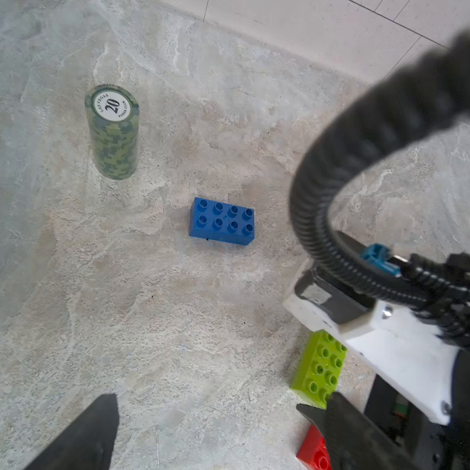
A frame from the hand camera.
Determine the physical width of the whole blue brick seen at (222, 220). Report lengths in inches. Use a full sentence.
The span of the whole blue brick seen at (222, 220) from edge to edge is 1.4 inches.
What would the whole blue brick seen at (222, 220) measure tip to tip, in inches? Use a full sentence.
Taking its longest dimension, the whole blue brick seen at (222, 220) measures about 2.6 inches.
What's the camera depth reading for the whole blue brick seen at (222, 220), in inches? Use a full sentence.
The whole blue brick seen at (222, 220) appears at a camera distance of 9.9 inches.
